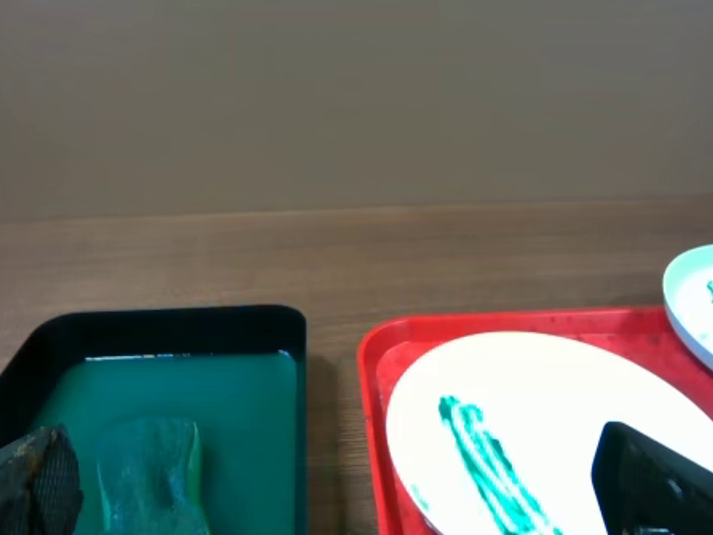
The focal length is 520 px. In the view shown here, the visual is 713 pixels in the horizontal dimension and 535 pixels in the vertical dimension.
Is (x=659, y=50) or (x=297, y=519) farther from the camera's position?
(x=659, y=50)

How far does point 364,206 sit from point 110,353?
34.3cm

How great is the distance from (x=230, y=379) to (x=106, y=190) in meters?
0.338

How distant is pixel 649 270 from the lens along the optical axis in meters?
0.495

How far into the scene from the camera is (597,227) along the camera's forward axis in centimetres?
57.8

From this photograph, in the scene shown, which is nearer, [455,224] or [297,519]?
[297,519]

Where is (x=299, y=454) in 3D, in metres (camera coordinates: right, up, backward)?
(-0.032, -0.105, -0.289)

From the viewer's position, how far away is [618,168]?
25.01 inches

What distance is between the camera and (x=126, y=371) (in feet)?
1.175

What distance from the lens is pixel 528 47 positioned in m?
0.550

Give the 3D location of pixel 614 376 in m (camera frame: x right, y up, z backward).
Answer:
(0.166, -0.070, -0.337)

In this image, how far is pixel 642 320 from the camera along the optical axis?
1.329ft

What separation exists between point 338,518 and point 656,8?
582mm

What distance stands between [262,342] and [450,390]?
136 millimetres

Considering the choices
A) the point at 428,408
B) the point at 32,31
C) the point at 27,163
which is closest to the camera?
the point at 428,408

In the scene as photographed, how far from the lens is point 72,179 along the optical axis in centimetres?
56.4

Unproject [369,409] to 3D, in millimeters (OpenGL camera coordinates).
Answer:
(7, -86, -312)

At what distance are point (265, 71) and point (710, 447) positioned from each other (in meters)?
0.482

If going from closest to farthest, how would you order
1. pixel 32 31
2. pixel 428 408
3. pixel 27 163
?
pixel 428 408 → pixel 32 31 → pixel 27 163

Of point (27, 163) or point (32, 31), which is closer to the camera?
point (32, 31)

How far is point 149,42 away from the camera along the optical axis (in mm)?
504

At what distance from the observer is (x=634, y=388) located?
329 millimetres

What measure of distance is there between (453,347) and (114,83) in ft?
1.408
